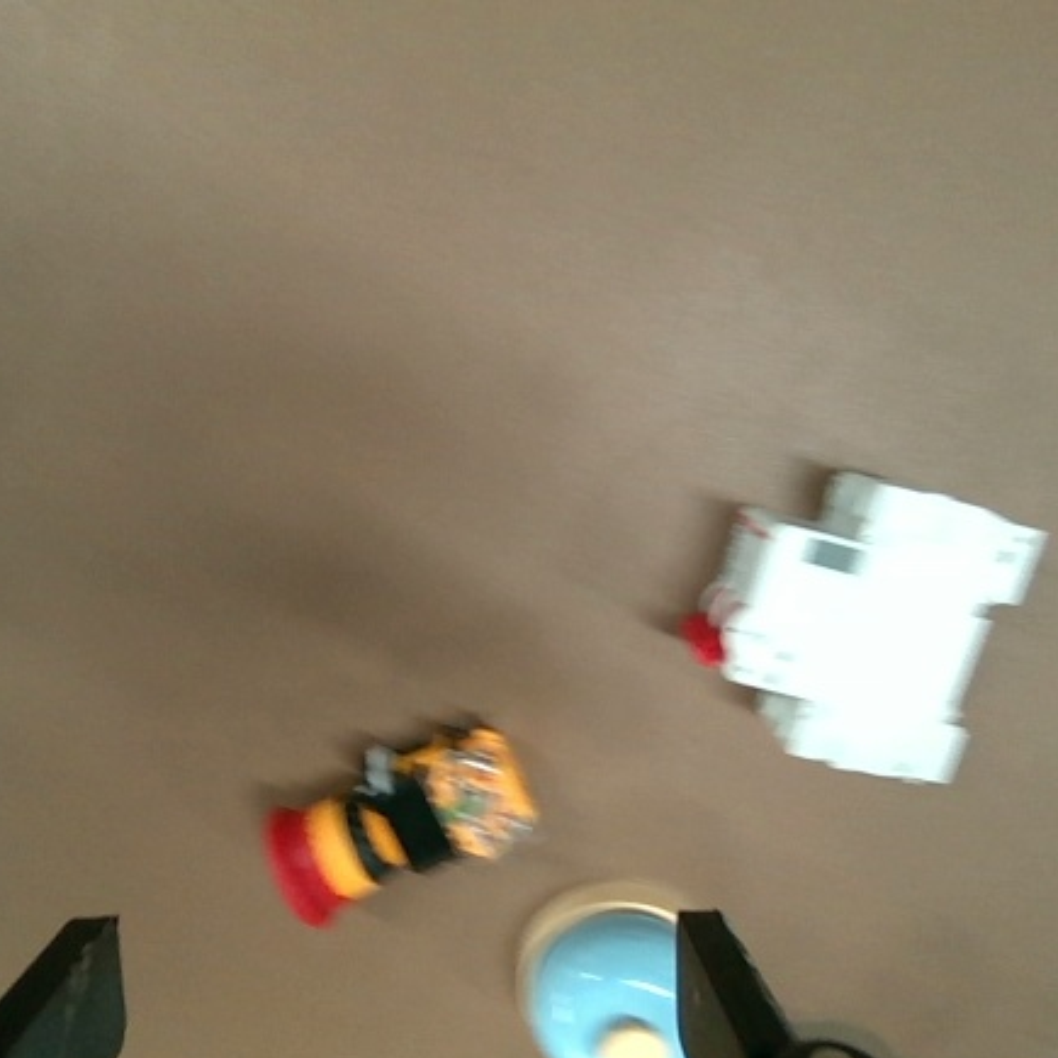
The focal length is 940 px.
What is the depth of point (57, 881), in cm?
31.7
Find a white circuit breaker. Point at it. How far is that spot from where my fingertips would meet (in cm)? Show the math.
Where the fingertips would meet: pixel (398, 930), depth ≈ 16.4 cm
White circuit breaker: pixel (847, 614), depth ≈ 24.7 cm
Ahead = object depth − fingertip depth = 24.7 − 16.4 = 8.3 cm
Right of the fingertips ≈ 11.2 cm
Down from the fingertips ≈ -5.3 cm
Total distance = √(ahead² + right² + down²) = √(8.3² + 11.2² + (-5.3)²) = 14.9 cm
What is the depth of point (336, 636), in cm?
29.2
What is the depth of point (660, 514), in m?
0.278
